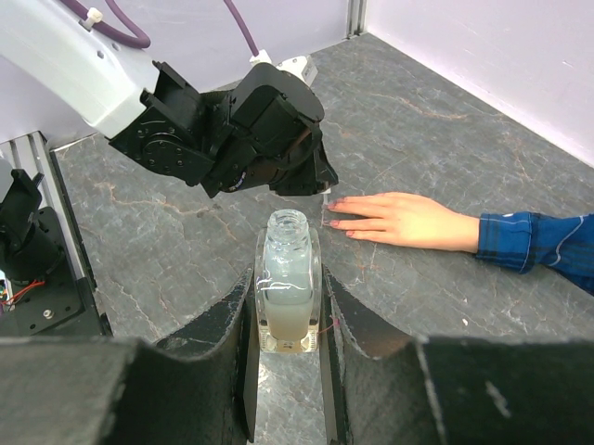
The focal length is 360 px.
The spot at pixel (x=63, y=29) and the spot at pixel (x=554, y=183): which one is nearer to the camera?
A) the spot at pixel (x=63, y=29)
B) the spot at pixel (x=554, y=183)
A)
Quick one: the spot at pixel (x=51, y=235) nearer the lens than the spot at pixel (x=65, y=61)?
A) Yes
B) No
B)
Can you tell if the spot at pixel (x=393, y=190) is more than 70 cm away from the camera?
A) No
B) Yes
A)
